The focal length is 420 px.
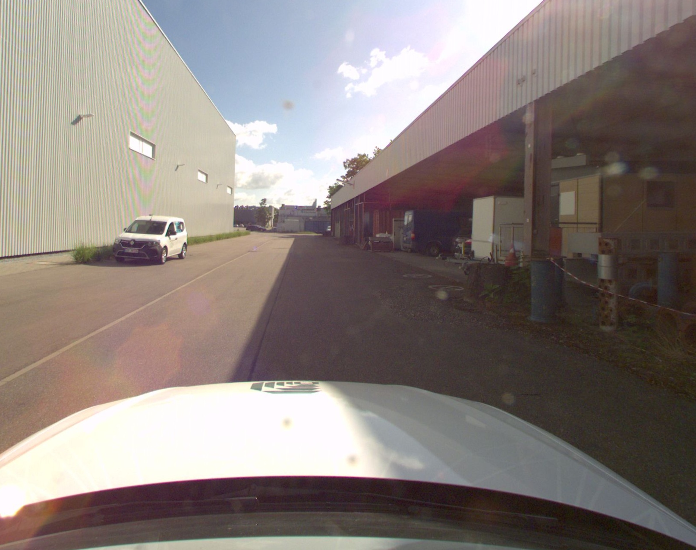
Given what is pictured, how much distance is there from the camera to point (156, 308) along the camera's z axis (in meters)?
7.69

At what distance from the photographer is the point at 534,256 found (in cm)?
878

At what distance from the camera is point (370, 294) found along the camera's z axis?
951cm

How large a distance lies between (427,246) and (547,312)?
48.2 feet

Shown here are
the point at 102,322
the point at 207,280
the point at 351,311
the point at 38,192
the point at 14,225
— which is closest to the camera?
the point at 102,322

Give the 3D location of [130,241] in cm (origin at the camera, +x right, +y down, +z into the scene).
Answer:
(-771, -110, 1370)

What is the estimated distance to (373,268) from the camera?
595 inches

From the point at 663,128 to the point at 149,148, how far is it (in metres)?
25.4

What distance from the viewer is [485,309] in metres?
8.06

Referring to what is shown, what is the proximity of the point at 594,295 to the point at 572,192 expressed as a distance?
4615 mm

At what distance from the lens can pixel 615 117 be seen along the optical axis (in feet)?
48.4

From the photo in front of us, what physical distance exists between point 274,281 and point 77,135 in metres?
12.3

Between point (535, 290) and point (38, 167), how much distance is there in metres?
16.2

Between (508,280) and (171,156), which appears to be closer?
(508,280)

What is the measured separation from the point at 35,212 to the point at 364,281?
40.2 feet

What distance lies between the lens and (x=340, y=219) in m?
51.0

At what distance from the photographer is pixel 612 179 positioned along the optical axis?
9.90 m

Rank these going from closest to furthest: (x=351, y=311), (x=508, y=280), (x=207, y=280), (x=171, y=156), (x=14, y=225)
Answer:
(x=351, y=311) < (x=508, y=280) < (x=207, y=280) < (x=14, y=225) < (x=171, y=156)

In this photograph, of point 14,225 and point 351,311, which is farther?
point 14,225

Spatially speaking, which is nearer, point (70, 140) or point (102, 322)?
point (102, 322)

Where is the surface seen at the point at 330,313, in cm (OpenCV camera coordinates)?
(-37, 65, 741)

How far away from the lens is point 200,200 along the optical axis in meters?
38.5

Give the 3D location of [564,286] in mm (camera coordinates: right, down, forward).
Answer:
(3804, 144, 8442)
